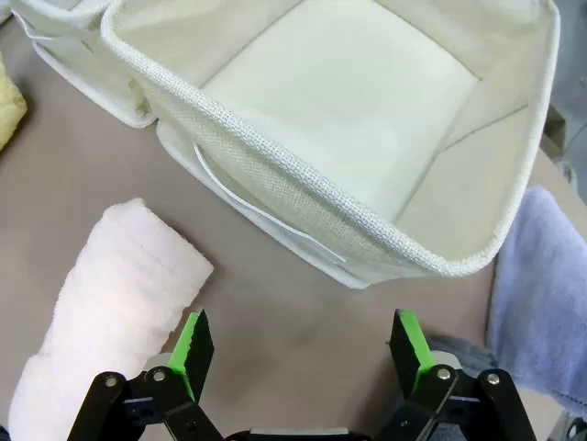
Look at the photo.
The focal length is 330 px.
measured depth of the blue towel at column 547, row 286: 206 millimetres
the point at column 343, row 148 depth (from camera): 270 millimetres
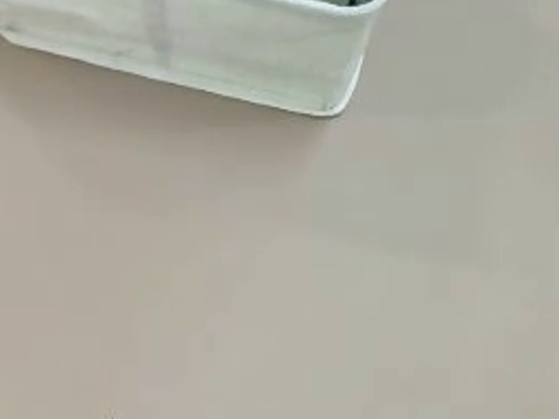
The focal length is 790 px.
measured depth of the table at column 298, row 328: 538 millimetres
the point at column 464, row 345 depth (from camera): 547 millimetres
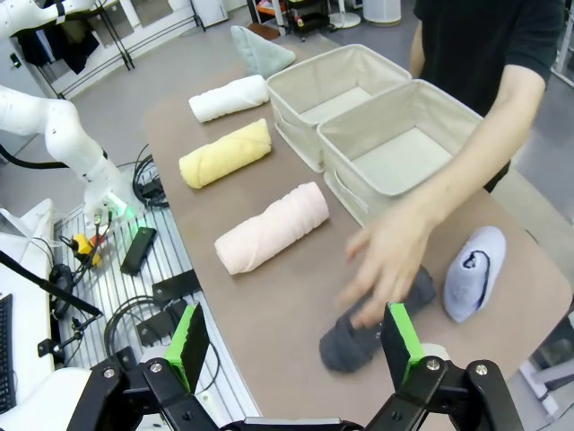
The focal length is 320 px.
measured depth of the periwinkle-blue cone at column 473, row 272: 345 millimetres
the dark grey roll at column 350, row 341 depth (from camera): 435 millimetres
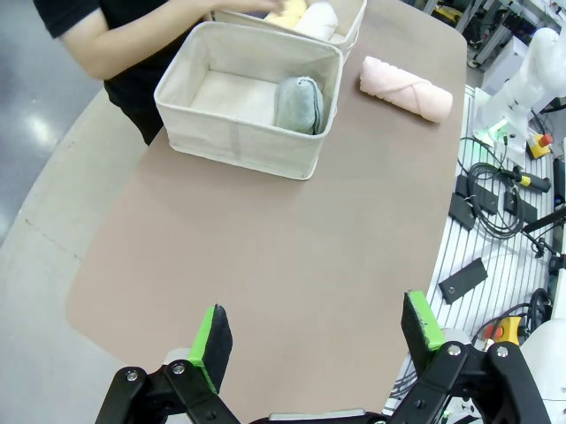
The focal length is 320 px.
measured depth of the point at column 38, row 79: 1631 millimetres
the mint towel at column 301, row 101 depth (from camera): 469 millimetres
